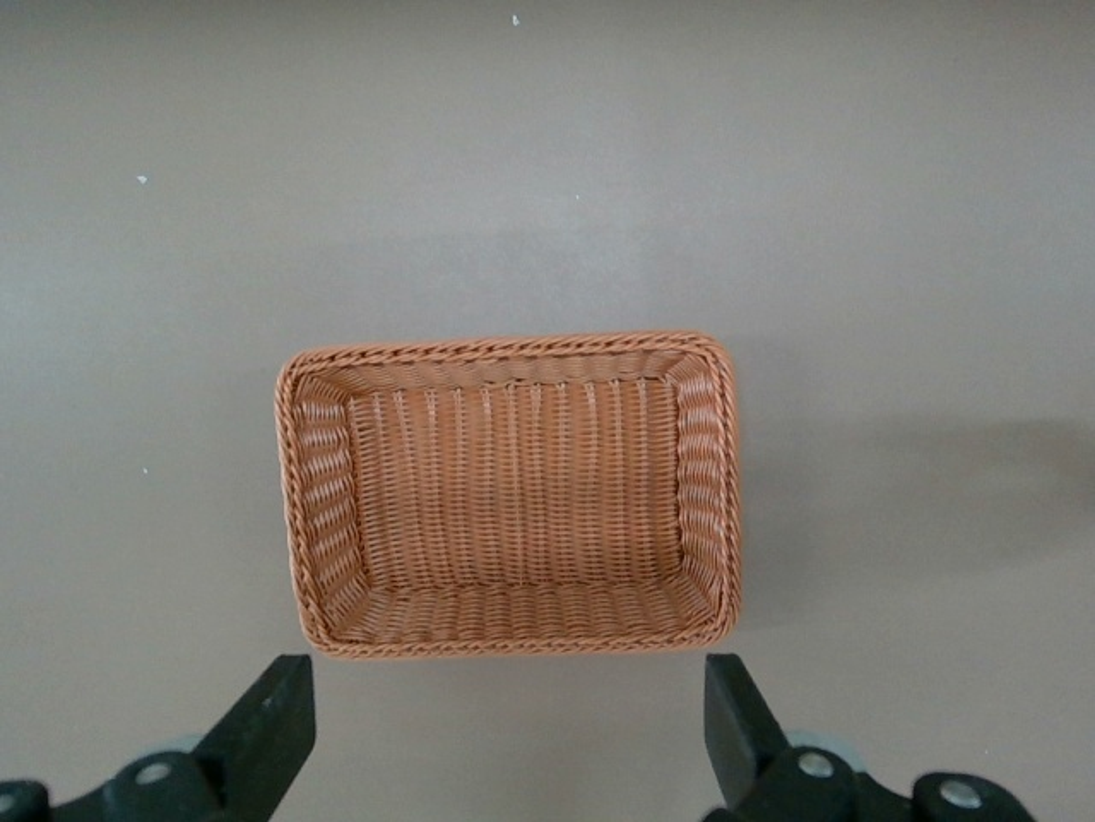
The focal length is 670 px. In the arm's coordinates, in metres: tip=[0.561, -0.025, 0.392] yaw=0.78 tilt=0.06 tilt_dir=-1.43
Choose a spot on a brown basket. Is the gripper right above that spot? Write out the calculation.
Brown basket: at (526, 495)
Going straight down, the gripper lands at: (557, 430)
Error right in the picture ~ -0.026 m
Error up in the picture ~ -0.055 m
Picture right, in the arm's axes = (cos(yaw), sin(yaw)) = (cos(0.78), sin(0.78)) = (0.711, 0.703)
Picture up, in the arm's axes = (-sin(yaw), cos(yaw)) = (-0.703, 0.711)
Move = error right * picture right + error up * picture up = -0.026 * (0.711, 0.703) + (-0.055) * (-0.703, 0.711) = (0.020, -0.057) m
Goal = tip + move = (0.561, -0.025) + (0.020, -0.057) = (0.581, -0.082) m
Distance to move = sqrt(0.020**2 + (-0.057)**2) = 0.060 m
Lined up (within 0.02 m)? 0.060 >= 0.02, so no
